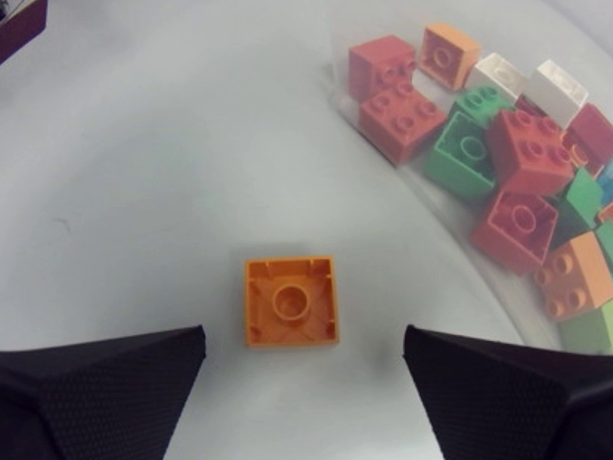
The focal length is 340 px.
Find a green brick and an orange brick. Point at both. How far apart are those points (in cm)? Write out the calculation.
Green brick: at (460, 168), depth ≈ 11.5 cm
Orange brick: at (287, 282), depth ≈ 12.7 cm
Offset in the image plane ≈ 7.7 cm
Depth offset = 12.7 - 11.5 = 1.2 cm
Total distance = √(offset in the image plane² + depth offset²) = √(7.7² + 1.2²) = 7.8 cm
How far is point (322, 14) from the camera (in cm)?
21.9
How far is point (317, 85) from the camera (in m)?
0.18
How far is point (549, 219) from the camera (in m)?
0.09
